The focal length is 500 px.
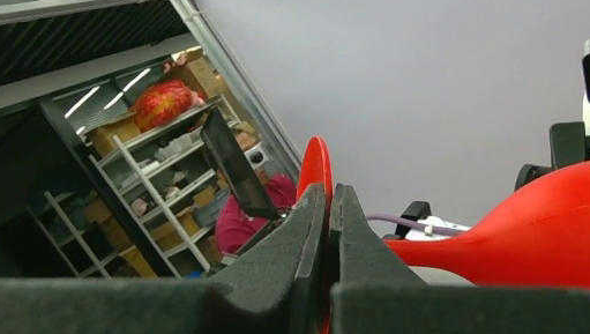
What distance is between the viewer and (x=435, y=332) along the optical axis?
0.104 feet

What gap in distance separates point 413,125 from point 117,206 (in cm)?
397.4

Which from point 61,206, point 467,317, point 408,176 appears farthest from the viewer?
point 61,206

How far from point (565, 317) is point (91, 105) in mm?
4885

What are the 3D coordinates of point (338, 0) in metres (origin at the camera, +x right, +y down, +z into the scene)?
(0.072, -0.268, 0.782)

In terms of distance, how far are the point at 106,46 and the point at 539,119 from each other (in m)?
4.539

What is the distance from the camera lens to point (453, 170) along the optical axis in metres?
0.813

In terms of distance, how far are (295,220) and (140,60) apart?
16.868 feet

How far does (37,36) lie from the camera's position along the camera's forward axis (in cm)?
375.8

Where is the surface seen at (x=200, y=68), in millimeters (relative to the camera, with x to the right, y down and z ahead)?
(-916, -976, 4984)

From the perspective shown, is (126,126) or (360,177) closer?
(360,177)

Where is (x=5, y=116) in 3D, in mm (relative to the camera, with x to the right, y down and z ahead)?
(-2250, -409, 4134)

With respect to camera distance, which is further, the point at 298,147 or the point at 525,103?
the point at 298,147

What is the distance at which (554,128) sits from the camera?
0.305 meters

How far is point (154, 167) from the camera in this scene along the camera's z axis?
443.7cm

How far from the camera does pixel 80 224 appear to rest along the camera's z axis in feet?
14.665

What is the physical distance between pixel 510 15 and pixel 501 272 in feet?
2.041

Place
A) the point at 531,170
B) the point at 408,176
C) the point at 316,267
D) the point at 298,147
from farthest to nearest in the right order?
the point at 298,147
the point at 408,176
the point at 531,170
the point at 316,267

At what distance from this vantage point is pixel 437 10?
28.22 inches

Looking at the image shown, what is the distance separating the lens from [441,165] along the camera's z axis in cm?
81.8

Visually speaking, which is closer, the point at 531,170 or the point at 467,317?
the point at 467,317

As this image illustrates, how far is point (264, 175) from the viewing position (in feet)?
3.128

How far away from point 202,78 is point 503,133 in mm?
4460
